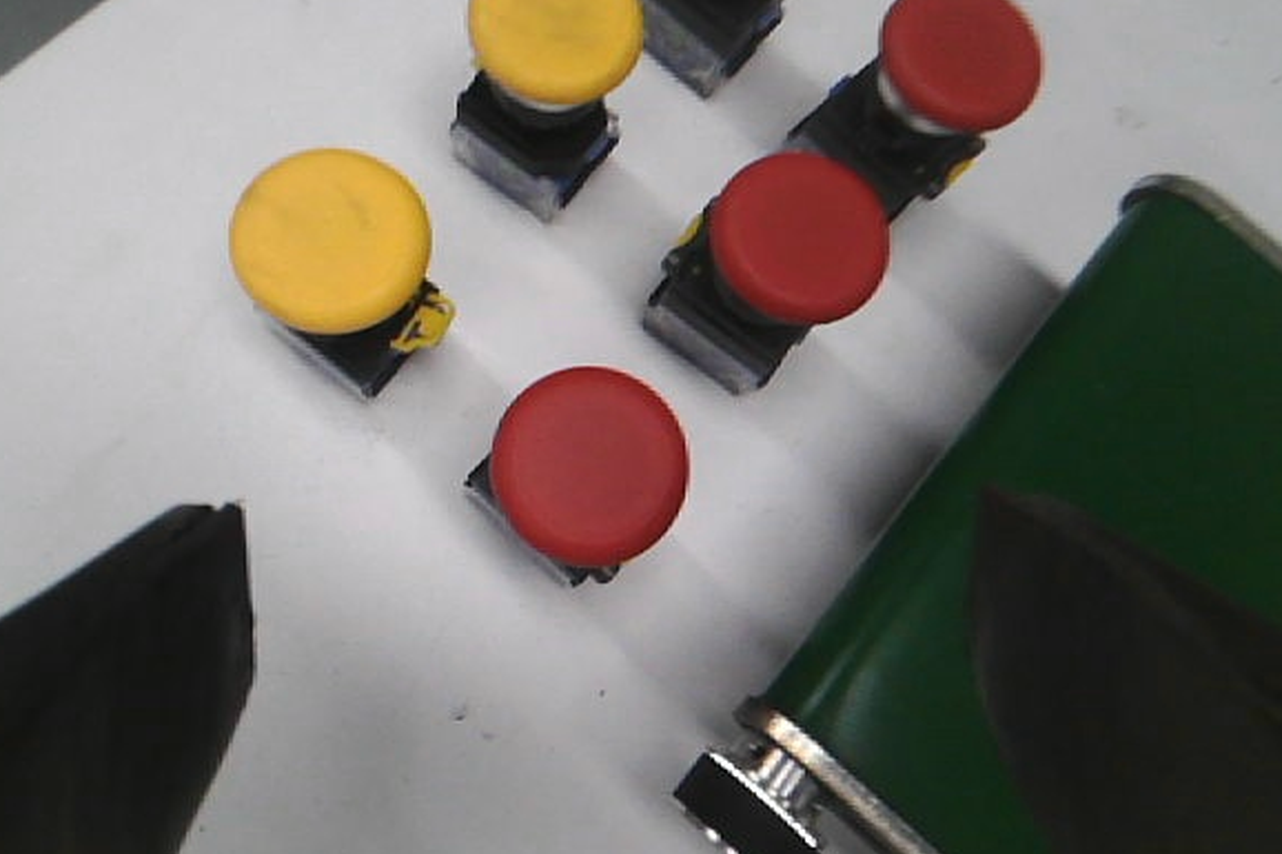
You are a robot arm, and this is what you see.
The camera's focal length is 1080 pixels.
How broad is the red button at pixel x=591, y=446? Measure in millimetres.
38 mm.
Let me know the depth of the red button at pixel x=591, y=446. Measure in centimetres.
20.7 cm.
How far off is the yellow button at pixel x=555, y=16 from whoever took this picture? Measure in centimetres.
23.1 cm.
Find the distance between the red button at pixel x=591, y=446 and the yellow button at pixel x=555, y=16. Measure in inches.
3.6 in.
